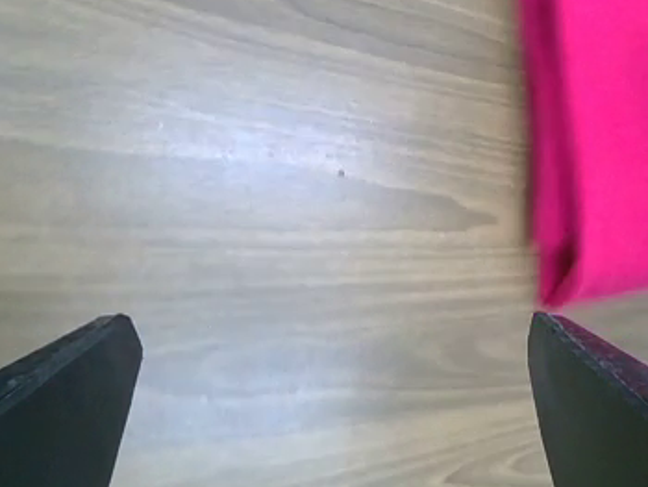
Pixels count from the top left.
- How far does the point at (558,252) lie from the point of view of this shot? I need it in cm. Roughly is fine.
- about 37 cm
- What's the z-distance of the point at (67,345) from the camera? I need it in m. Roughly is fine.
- about 0.13 m
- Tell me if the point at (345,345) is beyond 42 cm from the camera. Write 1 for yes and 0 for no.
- 0
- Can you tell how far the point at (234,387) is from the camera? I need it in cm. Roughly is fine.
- about 29 cm
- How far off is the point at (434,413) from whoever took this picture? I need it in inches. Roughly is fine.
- about 14 in
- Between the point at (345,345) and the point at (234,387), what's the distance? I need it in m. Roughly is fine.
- about 0.05 m
